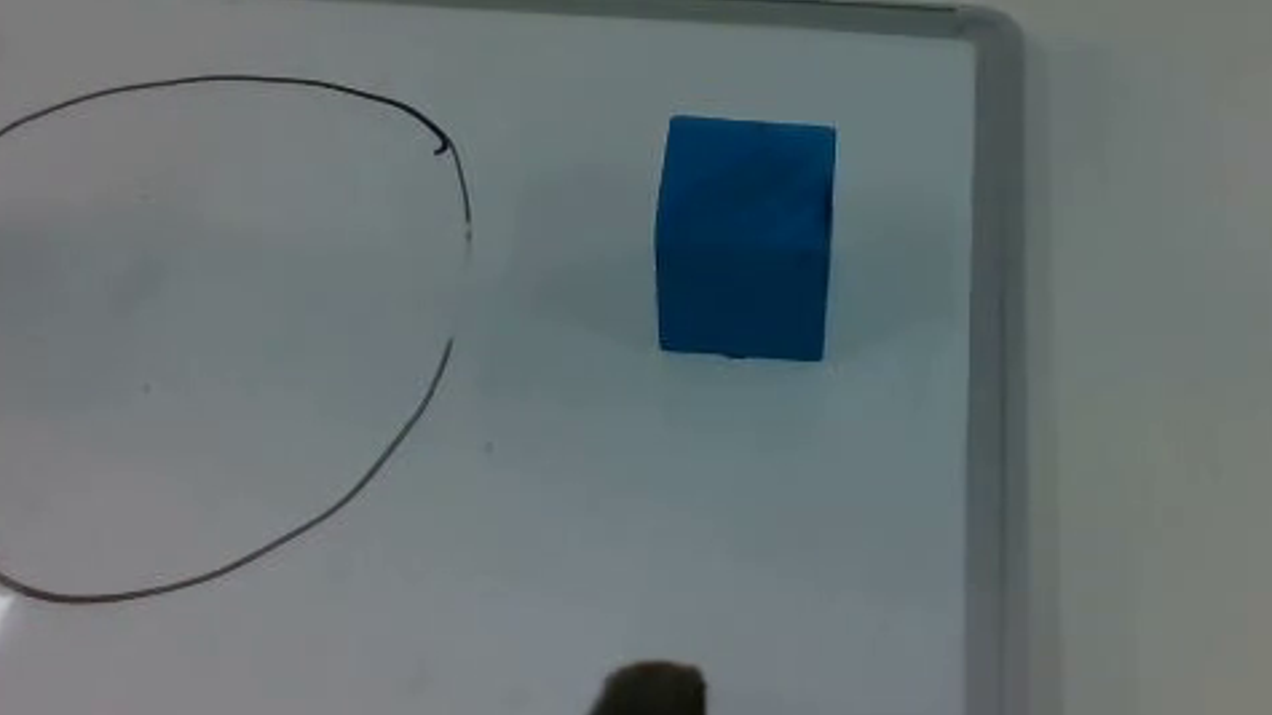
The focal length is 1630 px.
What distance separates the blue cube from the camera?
Around 45.5 centimeters.

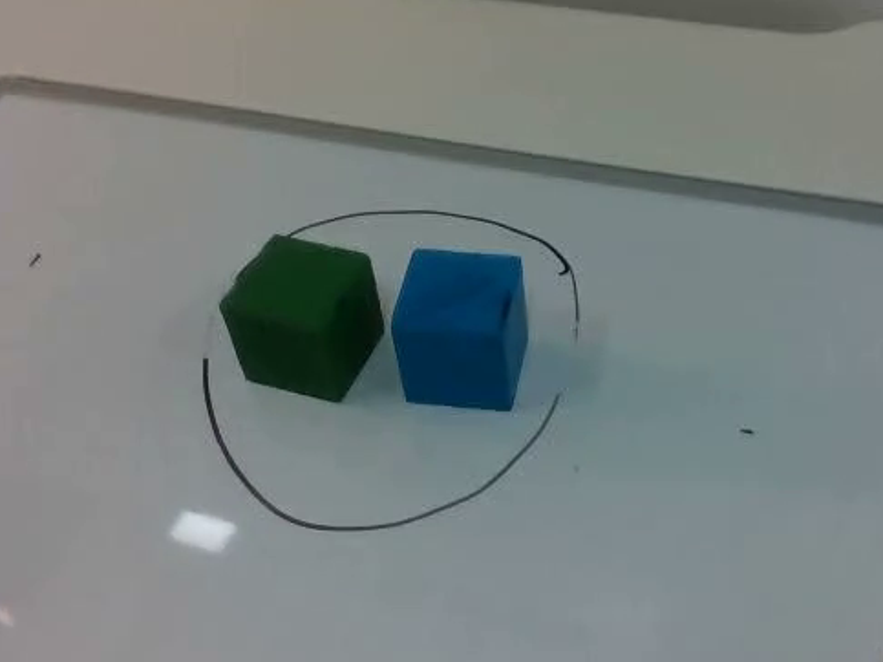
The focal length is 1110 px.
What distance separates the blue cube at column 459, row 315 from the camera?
Around 46.1 centimeters.

